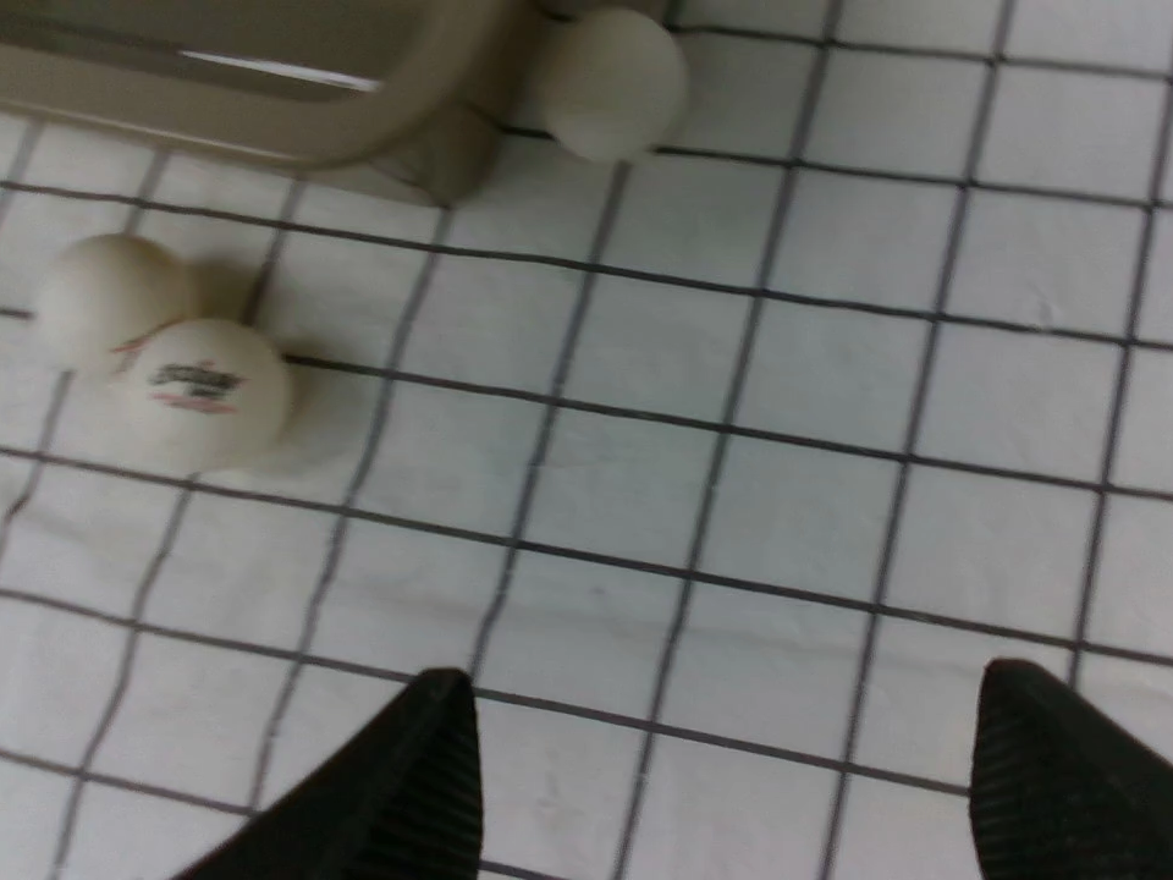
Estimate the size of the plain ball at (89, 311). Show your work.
Real size ≈ 4.3 cm
Edge pixels: (45, 344), (171, 253)
Size in pixels = √((171 − 45)² + (344 − 253)²) = 155 px
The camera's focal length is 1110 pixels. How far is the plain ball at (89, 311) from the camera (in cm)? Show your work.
Distance = focal length × real size / size in pixels = 1110 × 4.3 / 155 = 30.8 cm
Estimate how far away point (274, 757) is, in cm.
29.4
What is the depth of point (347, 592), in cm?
30.5
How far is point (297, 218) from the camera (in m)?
0.34
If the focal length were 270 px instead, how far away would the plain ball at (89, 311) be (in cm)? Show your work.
Distance = focal length × real size / size in pixels = 270 × 4.3 / 155 = 7.5 cm
